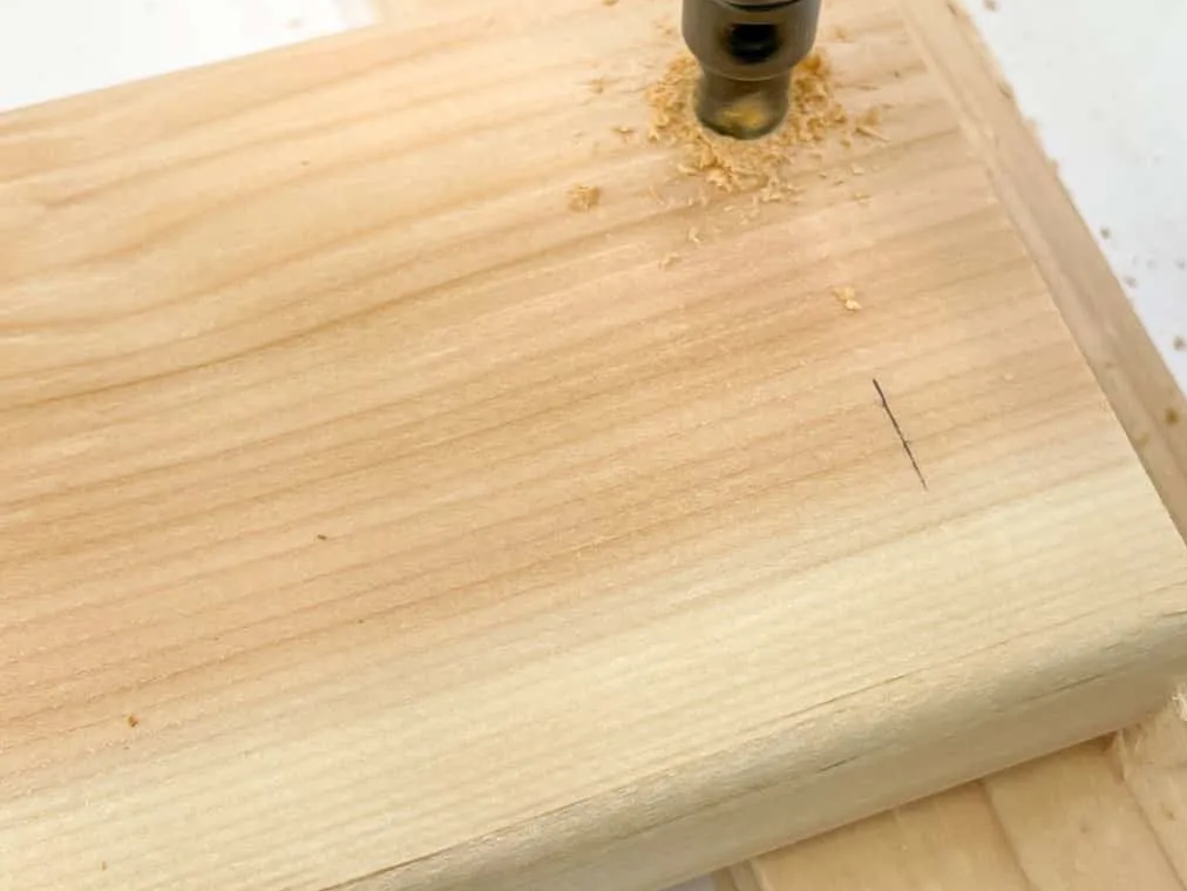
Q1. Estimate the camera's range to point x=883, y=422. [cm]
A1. ~24.3 centimeters

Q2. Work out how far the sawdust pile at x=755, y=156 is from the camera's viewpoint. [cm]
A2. ~25.7 centimeters

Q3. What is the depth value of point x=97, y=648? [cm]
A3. ~22.9 centimeters

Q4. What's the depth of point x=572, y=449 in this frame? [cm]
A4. ~24.0 centimeters

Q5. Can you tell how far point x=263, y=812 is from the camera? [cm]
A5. ~22.3 centimeters

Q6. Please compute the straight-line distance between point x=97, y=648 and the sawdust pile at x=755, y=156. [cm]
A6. ~7.2 centimeters

